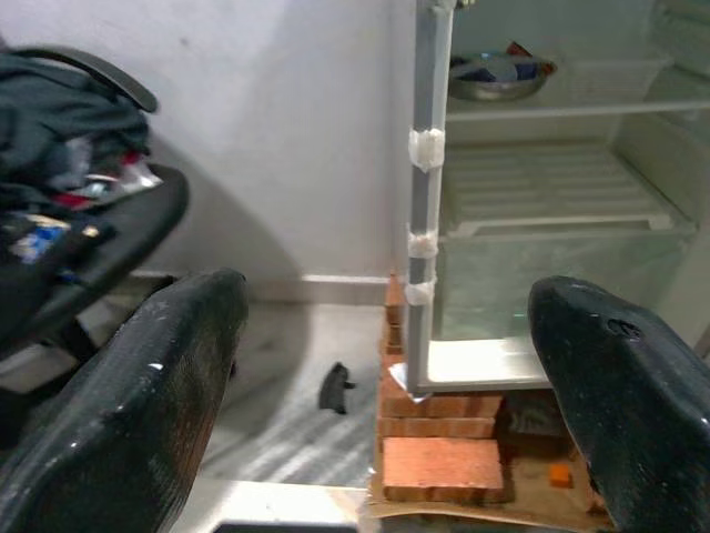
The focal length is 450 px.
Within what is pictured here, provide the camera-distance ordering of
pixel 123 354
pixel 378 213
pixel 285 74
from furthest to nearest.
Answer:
pixel 378 213, pixel 285 74, pixel 123 354

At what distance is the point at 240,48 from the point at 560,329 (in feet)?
2.969

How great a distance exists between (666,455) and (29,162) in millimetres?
814

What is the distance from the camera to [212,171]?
996mm

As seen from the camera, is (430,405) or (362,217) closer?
(430,405)

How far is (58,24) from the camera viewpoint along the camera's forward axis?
84.3cm

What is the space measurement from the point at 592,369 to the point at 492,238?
58.4 cm

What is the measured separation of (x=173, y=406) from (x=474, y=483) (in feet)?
2.696

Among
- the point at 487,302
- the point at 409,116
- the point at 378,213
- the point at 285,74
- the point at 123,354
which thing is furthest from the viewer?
the point at 378,213

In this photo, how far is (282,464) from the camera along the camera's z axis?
34.53 inches

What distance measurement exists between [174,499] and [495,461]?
83.5cm

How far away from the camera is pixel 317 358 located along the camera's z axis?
106.5cm

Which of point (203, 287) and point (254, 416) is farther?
point (254, 416)

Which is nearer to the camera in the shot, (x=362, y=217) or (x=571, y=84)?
(x=571, y=84)

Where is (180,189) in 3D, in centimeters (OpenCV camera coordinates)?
(-32.9, -13.8, 82.0)

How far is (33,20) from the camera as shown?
84.2cm

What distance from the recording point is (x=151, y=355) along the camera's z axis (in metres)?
0.063

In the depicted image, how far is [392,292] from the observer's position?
3.171 feet

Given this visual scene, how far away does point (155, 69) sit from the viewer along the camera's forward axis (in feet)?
2.879

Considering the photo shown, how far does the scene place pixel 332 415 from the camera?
37.39 inches

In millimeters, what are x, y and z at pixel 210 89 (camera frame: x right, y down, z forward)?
(-299, -349, 891)

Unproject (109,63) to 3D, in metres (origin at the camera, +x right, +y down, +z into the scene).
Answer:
(-0.458, -0.366, 0.812)

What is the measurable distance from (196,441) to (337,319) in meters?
1.085
